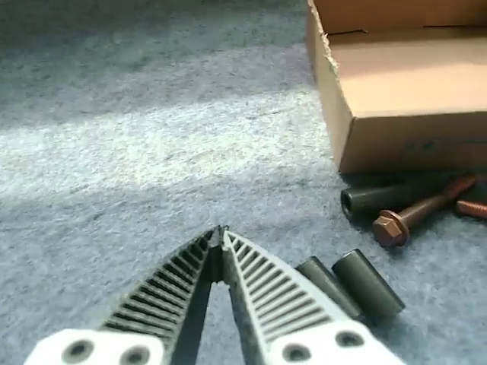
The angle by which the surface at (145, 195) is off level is 0°.
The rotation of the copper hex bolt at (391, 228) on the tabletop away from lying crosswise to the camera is 26°.
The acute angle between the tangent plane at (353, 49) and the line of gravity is 90°.
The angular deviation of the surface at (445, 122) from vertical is 0°.
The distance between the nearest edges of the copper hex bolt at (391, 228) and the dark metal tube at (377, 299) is 1.9cm.
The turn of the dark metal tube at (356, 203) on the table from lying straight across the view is 9°.
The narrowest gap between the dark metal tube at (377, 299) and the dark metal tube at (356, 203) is 2.3cm.
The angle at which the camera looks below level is 56°.
